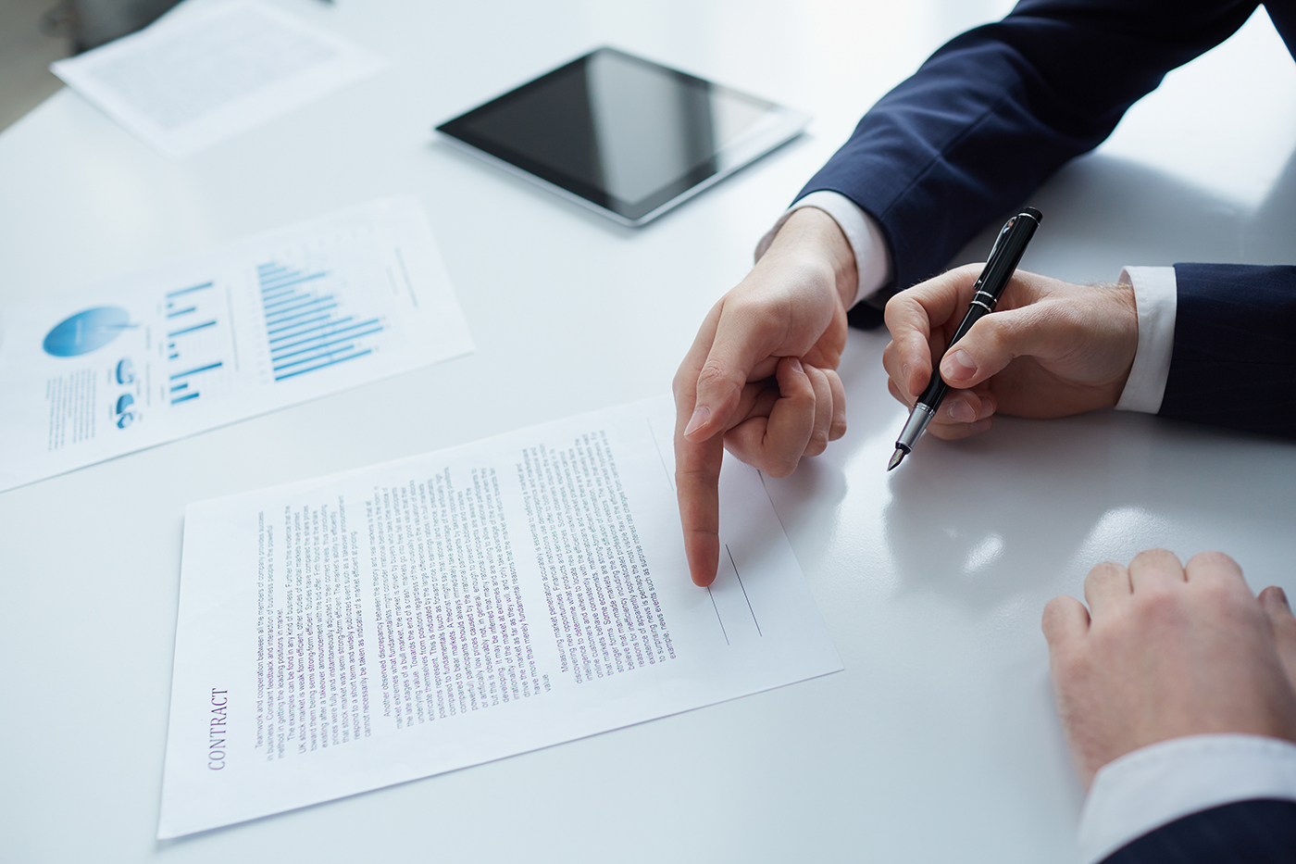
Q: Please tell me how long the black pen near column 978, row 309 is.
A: That's around 14.8 centimetres.
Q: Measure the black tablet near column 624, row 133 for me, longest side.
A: Somewhere around 24.9 centimetres.
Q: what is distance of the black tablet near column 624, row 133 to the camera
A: Close to 82.0 centimetres.
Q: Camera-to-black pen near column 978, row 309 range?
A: Estimated at 58.8 centimetres.
